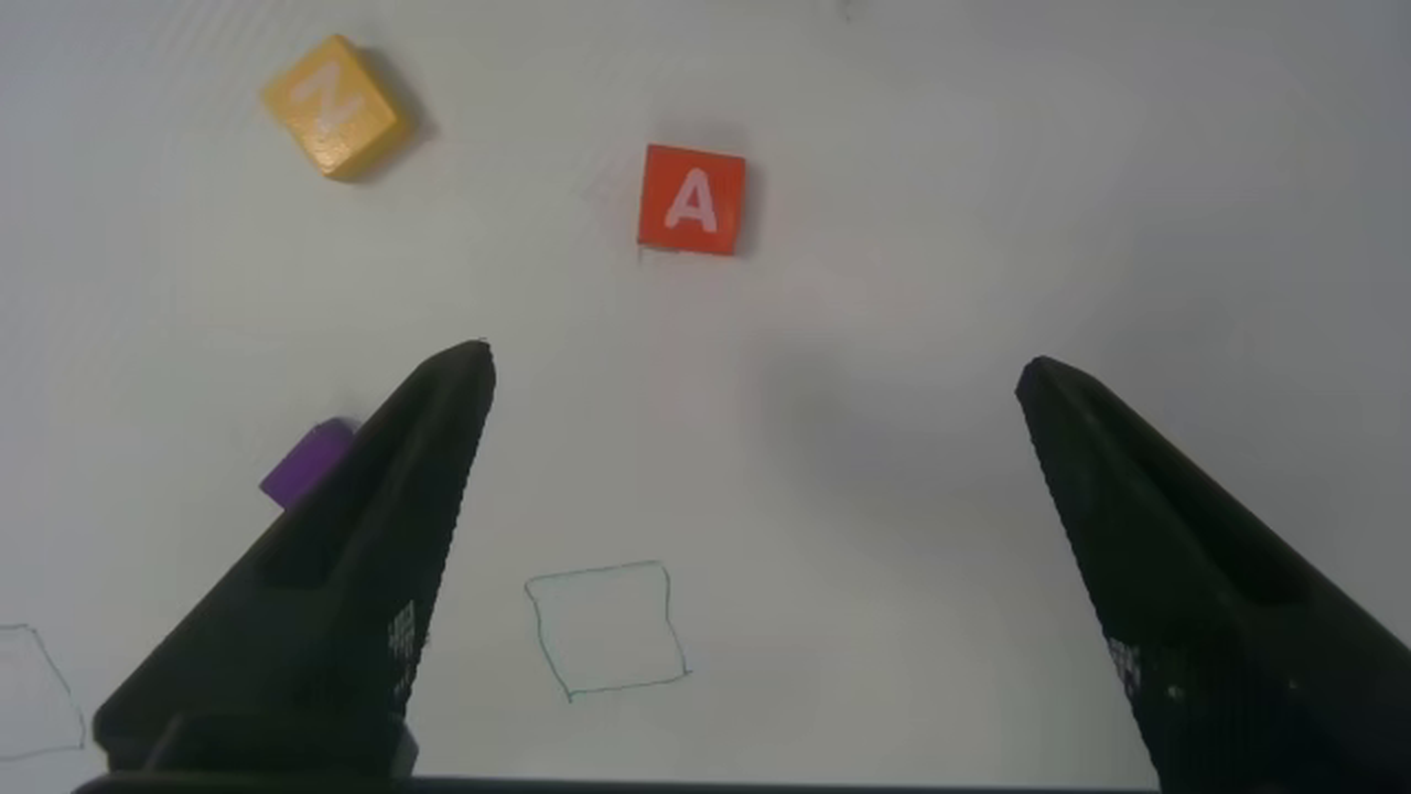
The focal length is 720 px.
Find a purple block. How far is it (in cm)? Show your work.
Location: (311, 448)
Endpoints: (274, 498), (345, 422)
Apparent size = √((345 − 274)² + (498 − 422)²) = 104 px
Actual size ≈ 3.2 cm
Depth = focal length × actual size ÷ apparent size = 720 × 3.2 ÷ 104 = 22.2 cm
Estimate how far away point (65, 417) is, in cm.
24.0
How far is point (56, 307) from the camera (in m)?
0.232
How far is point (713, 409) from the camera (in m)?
0.244
